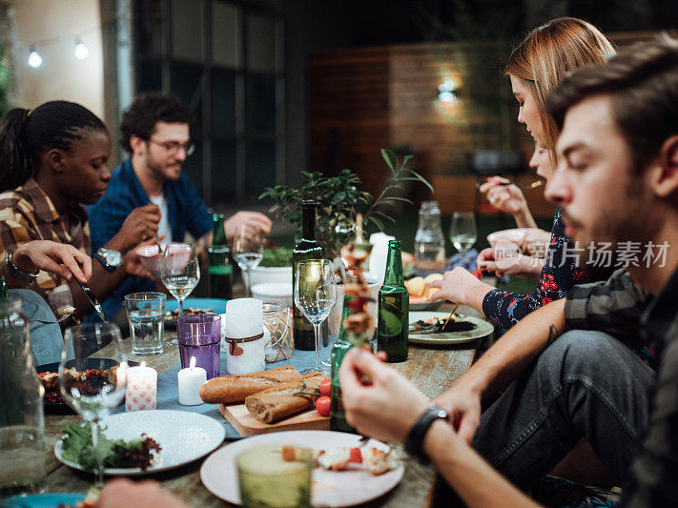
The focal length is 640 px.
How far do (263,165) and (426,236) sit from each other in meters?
7.76

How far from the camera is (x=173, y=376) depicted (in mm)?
1501

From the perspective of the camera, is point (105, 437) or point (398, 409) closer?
point (398, 409)

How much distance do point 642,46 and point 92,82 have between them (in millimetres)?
5627

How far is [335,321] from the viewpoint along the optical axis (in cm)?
179

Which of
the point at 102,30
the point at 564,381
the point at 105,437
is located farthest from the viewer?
the point at 102,30

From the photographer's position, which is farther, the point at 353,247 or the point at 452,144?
the point at 452,144

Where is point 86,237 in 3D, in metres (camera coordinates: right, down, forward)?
(-1.02, -0.07, 2.56)

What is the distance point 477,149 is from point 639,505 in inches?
400

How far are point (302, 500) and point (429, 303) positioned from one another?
1.41 m

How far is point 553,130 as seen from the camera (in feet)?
5.52

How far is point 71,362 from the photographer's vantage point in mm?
963

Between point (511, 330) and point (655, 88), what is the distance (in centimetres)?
65

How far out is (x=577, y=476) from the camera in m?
1.69

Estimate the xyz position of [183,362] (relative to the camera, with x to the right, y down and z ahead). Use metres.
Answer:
(-0.36, 0.25, 1.46)

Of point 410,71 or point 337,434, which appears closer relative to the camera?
point 337,434

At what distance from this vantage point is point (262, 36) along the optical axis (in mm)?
9803

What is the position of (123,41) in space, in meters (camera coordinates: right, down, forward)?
(-2.07, -2.04, 6.07)

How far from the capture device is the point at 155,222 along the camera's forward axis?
2.40 m

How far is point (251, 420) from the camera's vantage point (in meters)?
1.19

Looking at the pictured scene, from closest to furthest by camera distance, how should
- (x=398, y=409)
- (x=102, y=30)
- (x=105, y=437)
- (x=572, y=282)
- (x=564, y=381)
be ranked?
1. (x=398, y=409)
2. (x=105, y=437)
3. (x=564, y=381)
4. (x=572, y=282)
5. (x=102, y=30)

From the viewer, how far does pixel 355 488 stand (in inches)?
37.5

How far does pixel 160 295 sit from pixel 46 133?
1036mm
